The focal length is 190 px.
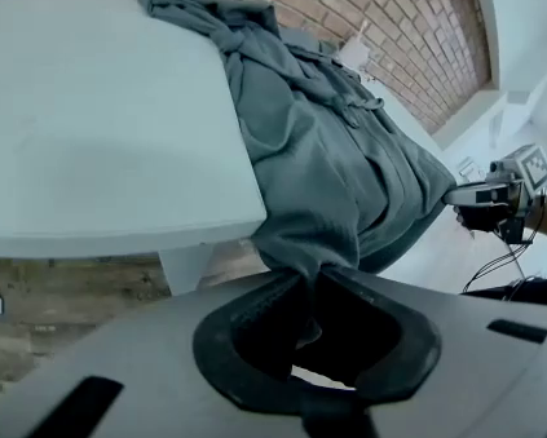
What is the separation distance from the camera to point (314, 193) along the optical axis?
0.11m

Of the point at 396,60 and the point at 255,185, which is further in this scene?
the point at 396,60

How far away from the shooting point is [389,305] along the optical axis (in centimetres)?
6.4

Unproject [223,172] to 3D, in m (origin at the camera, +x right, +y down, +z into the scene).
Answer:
(-0.026, -0.023, 0.095)

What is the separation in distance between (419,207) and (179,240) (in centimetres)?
26.0

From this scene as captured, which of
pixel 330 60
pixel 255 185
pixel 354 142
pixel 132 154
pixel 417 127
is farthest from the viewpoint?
pixel 417 127

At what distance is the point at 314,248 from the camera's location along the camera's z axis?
0.11 metres

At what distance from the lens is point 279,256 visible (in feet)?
0.36

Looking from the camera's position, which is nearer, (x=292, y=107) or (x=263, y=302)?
(x=263, y=302)

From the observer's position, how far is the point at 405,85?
743 millimetres

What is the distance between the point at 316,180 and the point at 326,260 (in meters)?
0.05

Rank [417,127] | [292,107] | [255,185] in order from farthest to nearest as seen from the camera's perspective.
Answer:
[417,127], [292,107], [255,185]

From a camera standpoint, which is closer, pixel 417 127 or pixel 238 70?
pixel 238 70

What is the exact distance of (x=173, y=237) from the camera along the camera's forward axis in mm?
79

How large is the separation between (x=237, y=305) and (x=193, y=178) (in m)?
0.06

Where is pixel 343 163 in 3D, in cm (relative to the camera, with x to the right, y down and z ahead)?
(6.0, -4.7, 15.4)

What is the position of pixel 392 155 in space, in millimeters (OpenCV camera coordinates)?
(143, -73, 198)

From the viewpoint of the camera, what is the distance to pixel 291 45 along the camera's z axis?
0.760 ft

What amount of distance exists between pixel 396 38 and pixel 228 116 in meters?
0.92

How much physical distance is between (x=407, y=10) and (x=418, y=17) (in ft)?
0.26

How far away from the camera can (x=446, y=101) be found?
3.109 feet

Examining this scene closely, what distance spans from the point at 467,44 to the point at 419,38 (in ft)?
1.61

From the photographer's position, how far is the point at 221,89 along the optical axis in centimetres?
12.2
